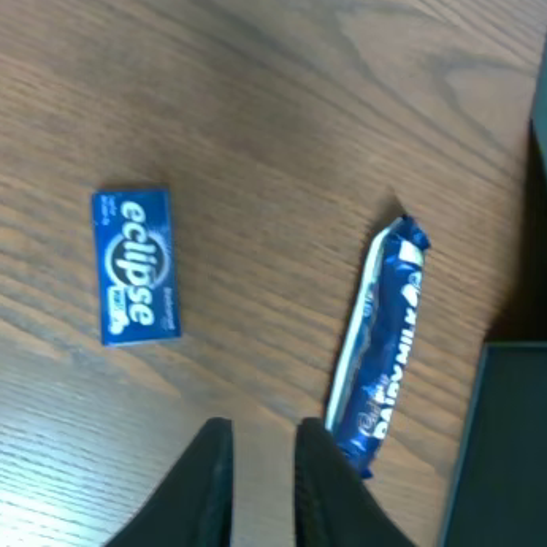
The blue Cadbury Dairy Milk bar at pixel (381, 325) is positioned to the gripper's right.
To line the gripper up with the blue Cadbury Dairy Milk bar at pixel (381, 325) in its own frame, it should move 0.067 meters right and 0.086 meters down.
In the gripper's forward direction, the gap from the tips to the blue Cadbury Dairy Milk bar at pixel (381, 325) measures 0.171 meters.
